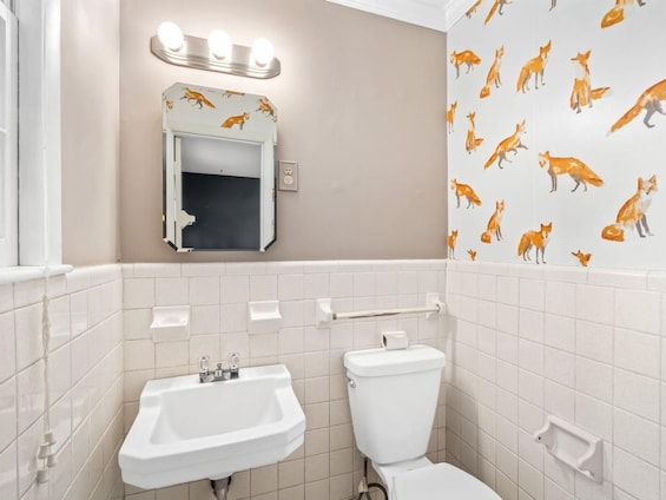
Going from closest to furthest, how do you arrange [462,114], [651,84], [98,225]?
[651,84] → [98,225] → [462,114]

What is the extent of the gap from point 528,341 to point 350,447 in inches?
36.4

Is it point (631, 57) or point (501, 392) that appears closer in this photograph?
point (631, 57)

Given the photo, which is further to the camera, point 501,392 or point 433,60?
point 433,60

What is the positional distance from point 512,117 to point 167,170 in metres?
1.37

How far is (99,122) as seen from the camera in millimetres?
1169

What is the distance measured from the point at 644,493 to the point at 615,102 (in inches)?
43.4

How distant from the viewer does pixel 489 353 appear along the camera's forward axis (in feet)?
4.86

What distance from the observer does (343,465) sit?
1599 millimetres

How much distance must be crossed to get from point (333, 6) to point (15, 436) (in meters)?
1.83

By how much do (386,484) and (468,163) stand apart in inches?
56.6

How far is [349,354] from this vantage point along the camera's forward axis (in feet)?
5.11

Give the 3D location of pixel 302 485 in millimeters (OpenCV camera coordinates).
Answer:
(-130, 1026, 1538)

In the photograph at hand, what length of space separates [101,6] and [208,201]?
0.70m

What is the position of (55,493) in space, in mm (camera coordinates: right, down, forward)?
(-623, 550, 824)

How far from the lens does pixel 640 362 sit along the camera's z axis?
0.93 m

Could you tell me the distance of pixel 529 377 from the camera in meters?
1.28

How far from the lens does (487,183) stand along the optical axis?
150cm

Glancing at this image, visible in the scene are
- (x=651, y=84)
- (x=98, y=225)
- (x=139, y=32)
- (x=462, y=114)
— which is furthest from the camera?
(x=462, y=114)

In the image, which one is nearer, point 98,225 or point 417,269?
point 98,225

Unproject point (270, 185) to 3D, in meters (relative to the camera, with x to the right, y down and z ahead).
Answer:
(-0.26, -0.27, 1.49)

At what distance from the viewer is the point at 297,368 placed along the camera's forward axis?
154 cm

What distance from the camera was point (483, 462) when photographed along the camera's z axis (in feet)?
4.93
